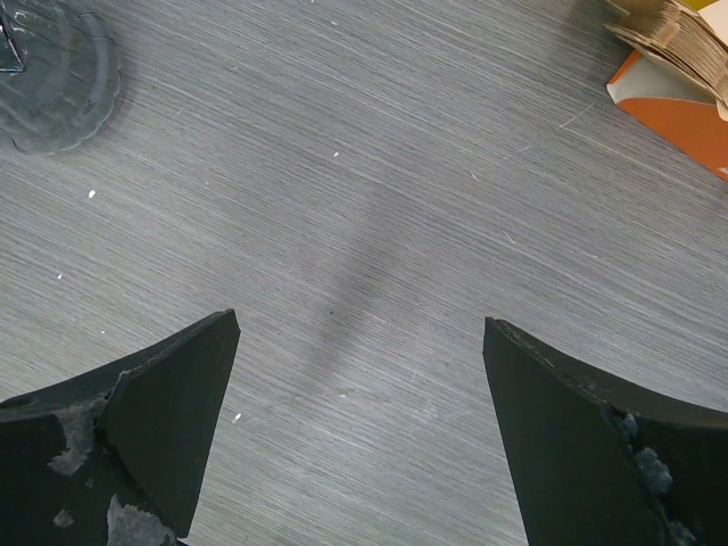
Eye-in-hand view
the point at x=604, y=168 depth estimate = 30.2 centimetres
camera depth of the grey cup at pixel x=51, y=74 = 27.5 centimetres
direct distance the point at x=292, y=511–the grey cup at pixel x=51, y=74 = 32.5 centimetres
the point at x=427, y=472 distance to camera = 30.4 centimetres
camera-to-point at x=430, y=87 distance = 30.4 centimetres
